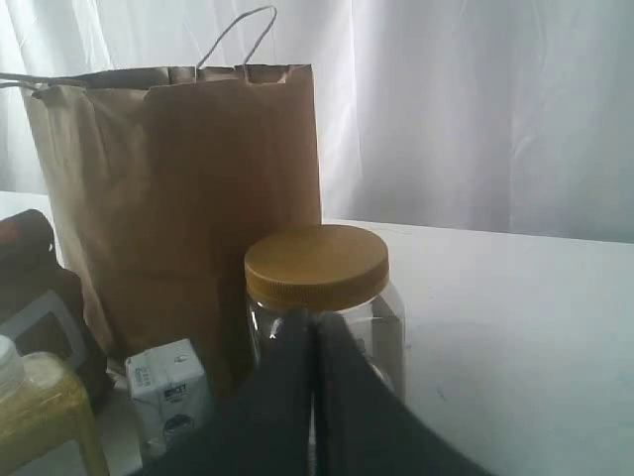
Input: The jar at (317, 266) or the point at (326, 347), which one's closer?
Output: the point at (326, 347)
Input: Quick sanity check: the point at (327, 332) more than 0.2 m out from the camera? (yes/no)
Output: no
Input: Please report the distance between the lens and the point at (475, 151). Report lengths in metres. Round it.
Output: 0.76 m
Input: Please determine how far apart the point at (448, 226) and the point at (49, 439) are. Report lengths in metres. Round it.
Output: 0.68 m
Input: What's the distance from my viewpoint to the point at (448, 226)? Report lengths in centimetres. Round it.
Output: 82 cm
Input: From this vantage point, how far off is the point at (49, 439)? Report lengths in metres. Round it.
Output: 0.24 m
